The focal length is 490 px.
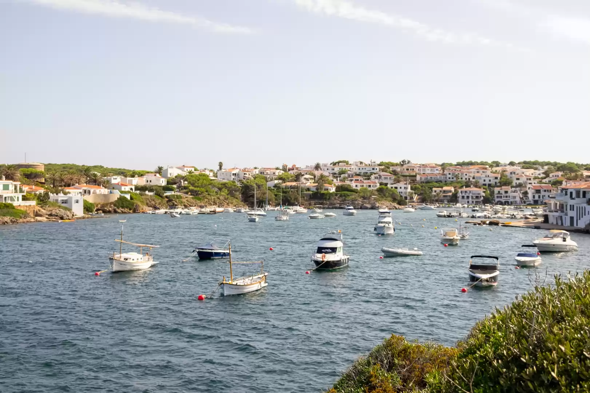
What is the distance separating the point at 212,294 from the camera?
37688mm

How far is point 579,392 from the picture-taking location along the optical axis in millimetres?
8195

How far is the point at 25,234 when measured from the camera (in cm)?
7794

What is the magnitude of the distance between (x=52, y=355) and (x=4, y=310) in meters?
11.2

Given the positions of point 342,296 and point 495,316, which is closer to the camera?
point 495,316

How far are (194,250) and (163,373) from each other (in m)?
34.9

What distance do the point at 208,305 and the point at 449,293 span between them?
1868 cm

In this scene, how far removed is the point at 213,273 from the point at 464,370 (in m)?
38.6

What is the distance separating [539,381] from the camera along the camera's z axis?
28.9ft

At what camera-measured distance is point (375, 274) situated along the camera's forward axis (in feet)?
156

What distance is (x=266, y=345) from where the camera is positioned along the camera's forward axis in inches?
1041

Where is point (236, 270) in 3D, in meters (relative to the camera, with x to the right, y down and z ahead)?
(-5.82, 7.39, 48.62)

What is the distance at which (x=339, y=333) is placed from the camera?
92.7 feet

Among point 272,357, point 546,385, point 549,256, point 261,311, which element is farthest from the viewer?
point 549,256

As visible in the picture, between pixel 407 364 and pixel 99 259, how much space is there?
4614cm

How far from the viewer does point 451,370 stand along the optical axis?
454 inches

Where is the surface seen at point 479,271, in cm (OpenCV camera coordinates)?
(1558, 632, 4134)

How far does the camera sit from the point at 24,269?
48562mm

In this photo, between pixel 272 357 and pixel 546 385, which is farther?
pixel 272 357

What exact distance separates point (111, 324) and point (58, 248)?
38.5 meters

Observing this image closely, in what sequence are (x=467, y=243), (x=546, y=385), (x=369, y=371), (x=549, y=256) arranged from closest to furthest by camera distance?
(x=546, y=385)
(x=369, y=371)
(x=549, y=256)
(x=467, y=243)

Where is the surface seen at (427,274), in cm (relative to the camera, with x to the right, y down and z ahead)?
(1275, 753, 4725)
